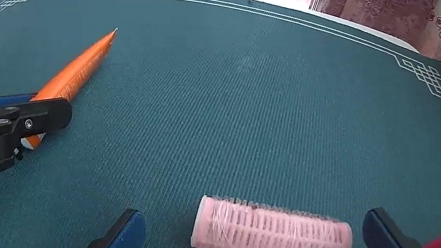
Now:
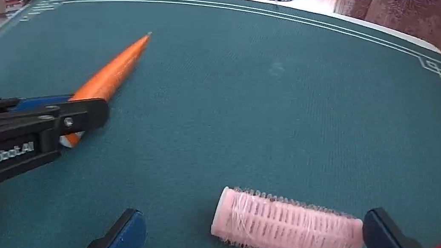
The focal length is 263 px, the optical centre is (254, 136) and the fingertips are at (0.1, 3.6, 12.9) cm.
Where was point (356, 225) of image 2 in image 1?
[344, 229]
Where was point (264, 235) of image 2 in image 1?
[248, 244]
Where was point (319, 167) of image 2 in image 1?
[298, 169]
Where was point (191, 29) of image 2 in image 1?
[163, 23]
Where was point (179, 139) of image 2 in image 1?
[147, 140]
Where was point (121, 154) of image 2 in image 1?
[86, 156]
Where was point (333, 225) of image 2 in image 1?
[320, 231]
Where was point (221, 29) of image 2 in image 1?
[193, 24]
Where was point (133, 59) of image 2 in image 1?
[98, 56]
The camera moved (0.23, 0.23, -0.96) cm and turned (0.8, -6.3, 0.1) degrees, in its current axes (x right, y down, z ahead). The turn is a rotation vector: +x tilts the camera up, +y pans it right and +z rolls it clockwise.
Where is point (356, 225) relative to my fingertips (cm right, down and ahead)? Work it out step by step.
Match in image 1: (344, 229)
Lens distortion: too large to triangulate
Estimated depth ≈ 11.5 cm
Right of the camera ≈ 5.0 cm
Down from the camera ≈ 4.3 cm
Offset = (right, down, depth) − fingertips = (5.0, 4.3, 11.5) − (0.1, 3.6, 12.9) = (4.9, 0.7, -1.4) cm
Between the fingers? maybe
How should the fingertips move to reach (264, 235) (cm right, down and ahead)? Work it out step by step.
Match in image 1: (248, 244)
Lens distortion: too large to triangulate
Estimated depth ≈ 11.4 cm
Right of the camera ≈ 0.5 cm
Down from the camera ≈ 4.5 cm
Offset = (right, down, depth) − fingertips = (0.5, 4.5, 11.4) − (0.1, 3.6, 12.9) = (0.4, 0.9, -1.5) cm
Between the fingers? yes
